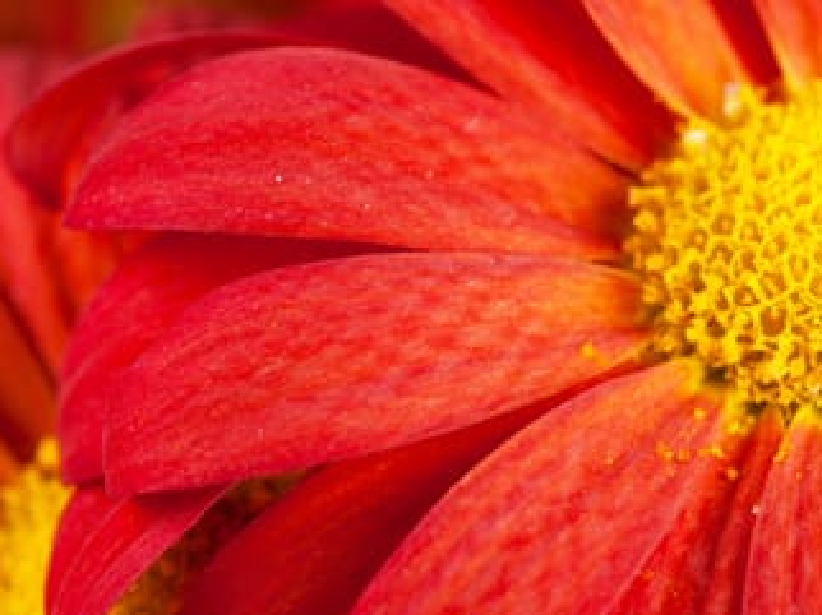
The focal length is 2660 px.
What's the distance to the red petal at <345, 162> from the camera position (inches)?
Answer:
It's roughly 4.7 inches from the lens.
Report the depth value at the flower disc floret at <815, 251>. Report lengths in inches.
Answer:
Around 4.8 inches.
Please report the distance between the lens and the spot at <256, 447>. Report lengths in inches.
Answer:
Close to 4.4 inches.
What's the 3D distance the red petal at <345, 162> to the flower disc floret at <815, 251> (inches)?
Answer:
They're about 0.9 inches apart.
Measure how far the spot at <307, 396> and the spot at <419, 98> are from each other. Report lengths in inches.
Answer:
Looks like 0.7 inches.
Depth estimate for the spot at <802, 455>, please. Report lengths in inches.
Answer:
About 4.7 inches from the camera.
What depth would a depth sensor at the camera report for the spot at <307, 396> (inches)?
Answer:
It's about 4.4 inches away.
